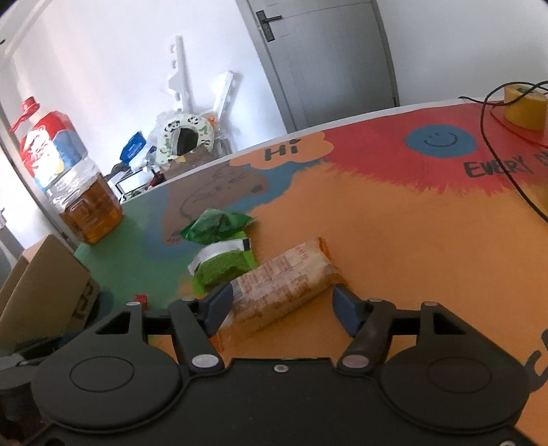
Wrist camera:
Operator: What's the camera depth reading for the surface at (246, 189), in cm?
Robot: about 31.4 cm
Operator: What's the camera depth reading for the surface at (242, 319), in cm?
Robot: about 15.3 cm
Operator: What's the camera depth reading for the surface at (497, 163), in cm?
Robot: about 19.7 cm
